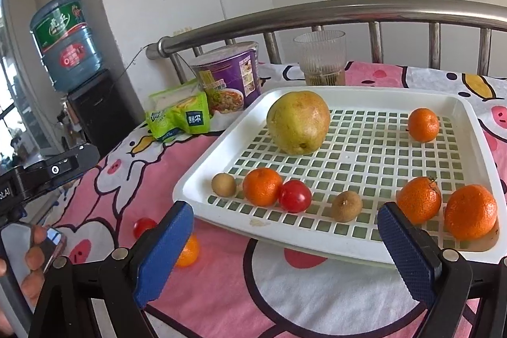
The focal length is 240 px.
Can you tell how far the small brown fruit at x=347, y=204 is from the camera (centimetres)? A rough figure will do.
I'd say 18cm.
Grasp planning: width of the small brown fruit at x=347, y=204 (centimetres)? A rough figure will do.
Somewhere near 3cm.
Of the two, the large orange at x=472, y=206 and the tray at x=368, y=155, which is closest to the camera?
The large orange is the nearer one.
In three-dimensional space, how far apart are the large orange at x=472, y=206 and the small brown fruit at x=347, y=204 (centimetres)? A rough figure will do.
Best guess: 10cm.
